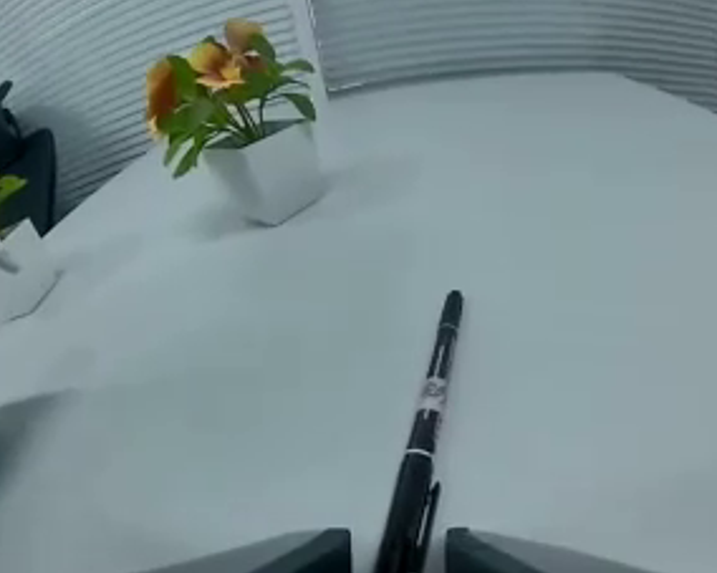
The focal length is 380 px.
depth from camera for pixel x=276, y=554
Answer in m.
I'd say 0.079 m.
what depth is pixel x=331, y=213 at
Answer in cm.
About 30.0 cm.
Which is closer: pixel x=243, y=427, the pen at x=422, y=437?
I'd say the pen at x=422, y=437.
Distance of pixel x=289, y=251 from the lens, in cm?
26.6 cm.
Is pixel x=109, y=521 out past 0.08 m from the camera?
yep
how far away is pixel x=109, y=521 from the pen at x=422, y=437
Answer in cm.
Approximately 13.3 cm.
